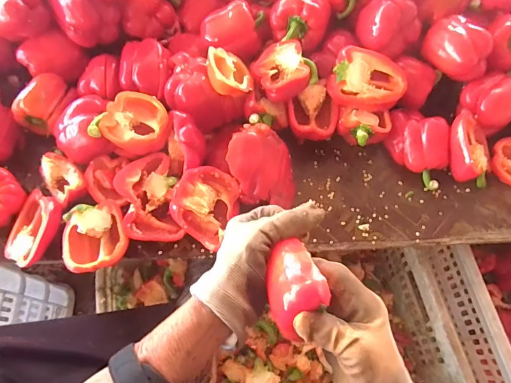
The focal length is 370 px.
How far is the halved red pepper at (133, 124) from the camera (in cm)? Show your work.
Opposite edges: (87, 127), (170, 127)
Real size ≈ 11.8 cm
Size in pixels = 170 − 87 = 83 px
Distance = focal length × real size ÷ size in pixels = 370 × 11.8 ÷ 83 = 52.6 cm
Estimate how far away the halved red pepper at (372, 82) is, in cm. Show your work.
Opposite edges: (332, 69), (405, 92)
Real size ≈ 11.6 cm
Size in pixels = √((405 − 332)² + (92 − 69)²) = 77 px
Distance = focal length × real size ÷ size in pixels = 370 × 11.6 ÷ 77 = 55.7 cm
